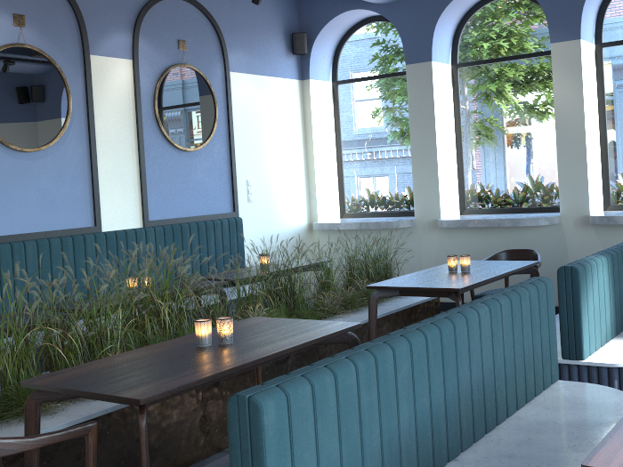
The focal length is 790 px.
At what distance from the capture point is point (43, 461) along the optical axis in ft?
11.7

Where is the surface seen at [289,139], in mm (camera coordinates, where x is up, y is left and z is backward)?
(1089, 250, -9080)

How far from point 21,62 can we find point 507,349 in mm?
4688

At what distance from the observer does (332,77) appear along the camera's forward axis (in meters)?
9.61

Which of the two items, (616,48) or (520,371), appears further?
(616,48)

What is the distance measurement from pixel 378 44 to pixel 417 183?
186 cm

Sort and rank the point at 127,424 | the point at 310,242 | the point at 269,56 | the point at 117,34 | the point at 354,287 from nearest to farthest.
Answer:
1. the point at 127,424
2. the point at 354,287
3. the point at 117,34
4. the point at 269,56
5. the point at 310,242

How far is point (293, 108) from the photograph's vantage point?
9140 millimetres

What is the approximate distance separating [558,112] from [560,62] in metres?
0.48

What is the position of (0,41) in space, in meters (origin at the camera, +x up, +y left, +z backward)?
(1.48, 2.40, -6.14)

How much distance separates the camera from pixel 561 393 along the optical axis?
3.56 metres

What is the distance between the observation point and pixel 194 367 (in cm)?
324

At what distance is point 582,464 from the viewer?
1.90 metres

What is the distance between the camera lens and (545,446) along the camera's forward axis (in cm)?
291

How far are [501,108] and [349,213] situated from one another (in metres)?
2.32

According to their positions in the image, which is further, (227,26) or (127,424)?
(227,26)

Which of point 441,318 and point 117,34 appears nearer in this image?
point 441,318

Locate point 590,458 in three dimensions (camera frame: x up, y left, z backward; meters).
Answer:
(-0.55, -0.69, -1.94)

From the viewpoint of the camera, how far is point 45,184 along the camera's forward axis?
255 inches

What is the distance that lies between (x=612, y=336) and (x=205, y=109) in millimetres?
4776

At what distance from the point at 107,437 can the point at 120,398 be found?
3.55ft

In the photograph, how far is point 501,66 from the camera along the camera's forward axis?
8339mm

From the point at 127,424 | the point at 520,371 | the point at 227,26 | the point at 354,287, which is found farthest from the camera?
the point at 227,26
